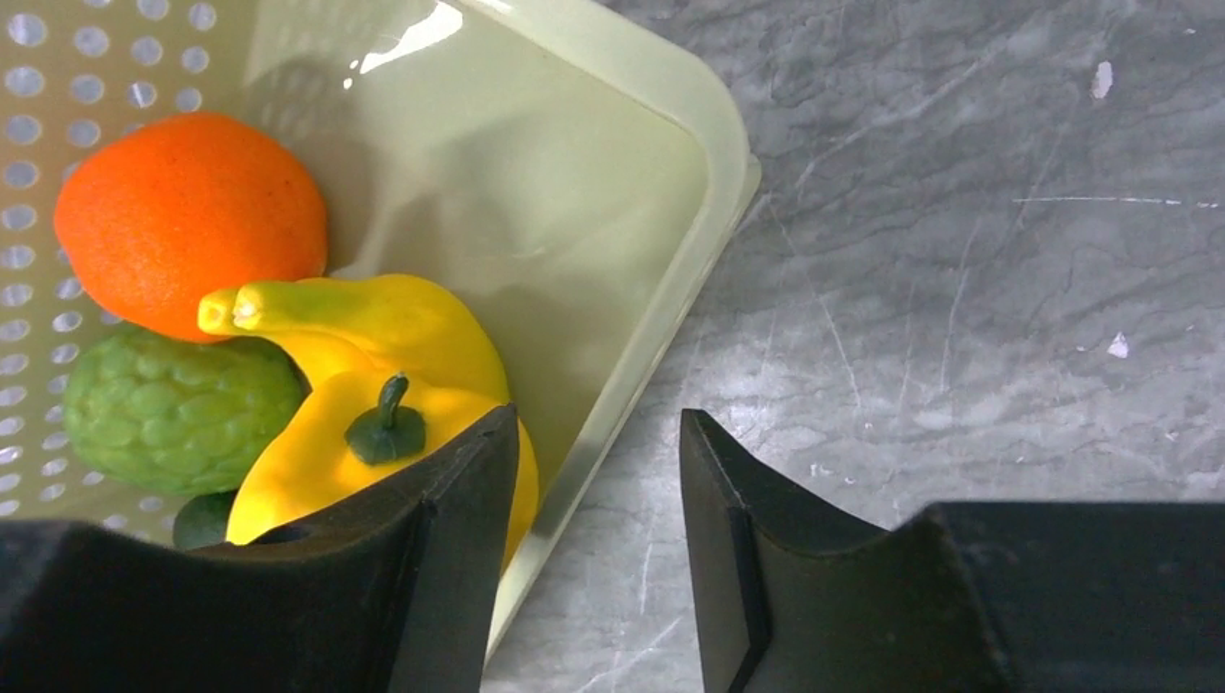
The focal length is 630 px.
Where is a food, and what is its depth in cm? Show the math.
Position in the image: (189, 208)
Edges: (86, 291), (294, 158)
Size in pixels = √((294 - 86)² + (291 - 158)²) = 247 px
Real size ≈ 7.4 cm
Depth = focal length · real size / size in pixels = 630 · 7.4 / 247 = 18.9 cm
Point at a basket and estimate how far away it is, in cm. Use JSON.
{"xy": [516, 137], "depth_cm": 20.7}
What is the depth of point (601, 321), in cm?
21.3
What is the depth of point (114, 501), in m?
0.288
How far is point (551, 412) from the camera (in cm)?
22.9
